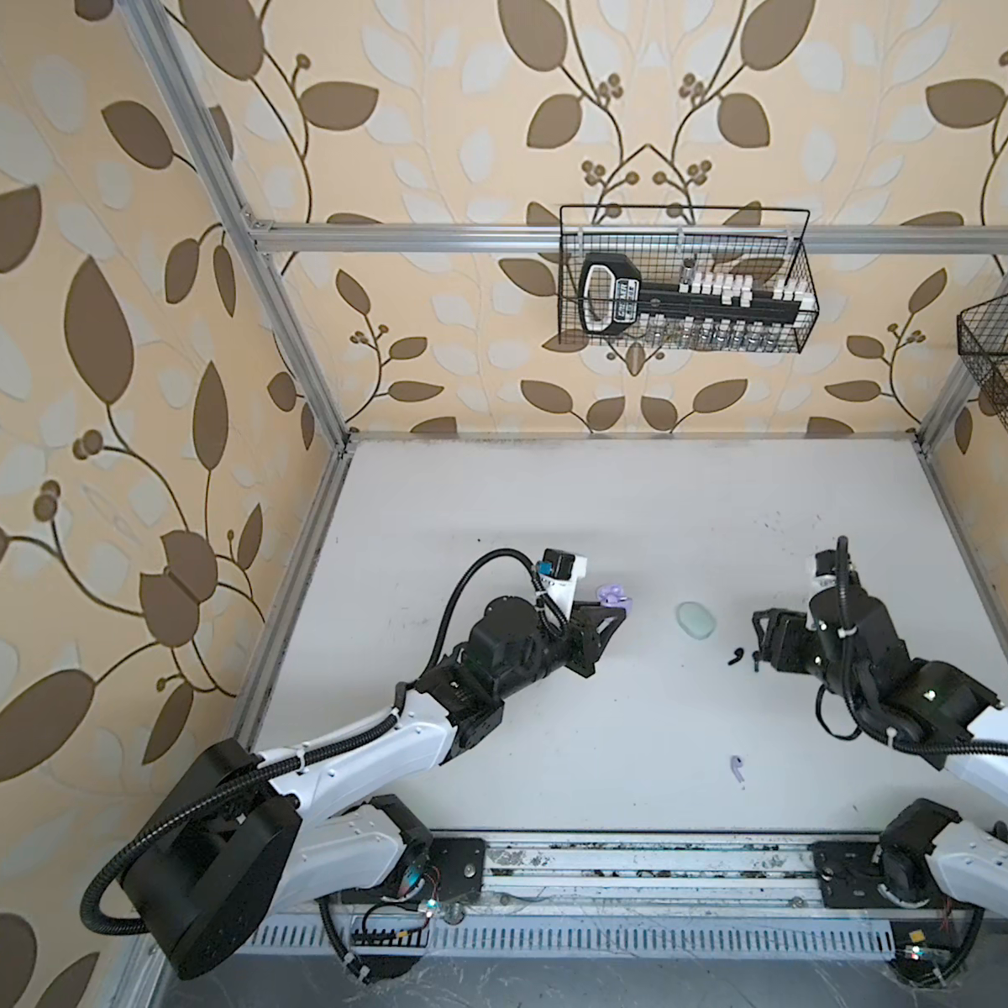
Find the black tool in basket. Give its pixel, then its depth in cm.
(614, 295), 84.7 cm
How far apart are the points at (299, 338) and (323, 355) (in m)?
0.05
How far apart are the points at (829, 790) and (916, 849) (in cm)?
17.3
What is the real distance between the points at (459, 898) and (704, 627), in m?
0.48
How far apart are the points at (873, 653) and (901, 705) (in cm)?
4.9
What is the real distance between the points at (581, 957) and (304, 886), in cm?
35.0
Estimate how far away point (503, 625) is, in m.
0.63
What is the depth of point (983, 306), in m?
0.85
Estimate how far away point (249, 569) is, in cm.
96.9
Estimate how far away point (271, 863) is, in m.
0.42
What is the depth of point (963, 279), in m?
1.00
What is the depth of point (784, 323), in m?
0.88
